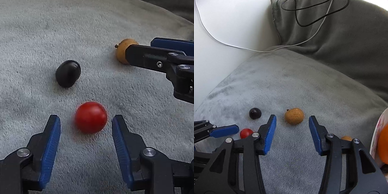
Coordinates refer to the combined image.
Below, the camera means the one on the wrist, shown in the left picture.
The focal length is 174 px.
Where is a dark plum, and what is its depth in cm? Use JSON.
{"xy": [67, 73], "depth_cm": 14.1}
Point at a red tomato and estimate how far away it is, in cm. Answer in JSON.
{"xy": [91, 117], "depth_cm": 12.1}
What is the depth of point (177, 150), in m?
0.14
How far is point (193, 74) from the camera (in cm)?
7.8
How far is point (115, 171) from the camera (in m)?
0.11
